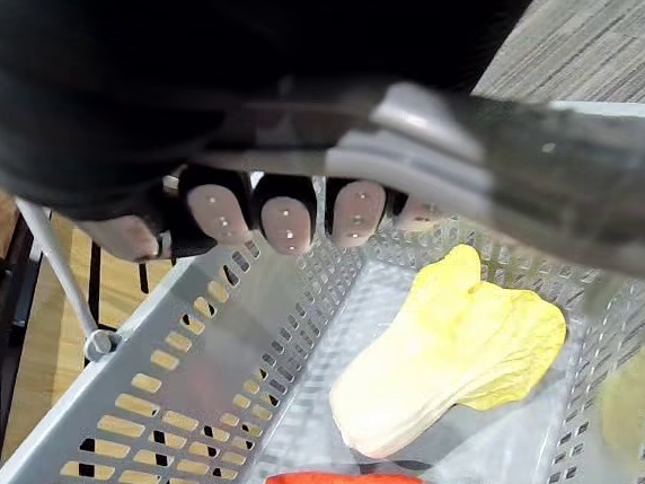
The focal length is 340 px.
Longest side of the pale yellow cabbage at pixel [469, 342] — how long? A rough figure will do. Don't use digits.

sixteen centimetres

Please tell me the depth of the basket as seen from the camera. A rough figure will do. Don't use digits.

twenty centimetres

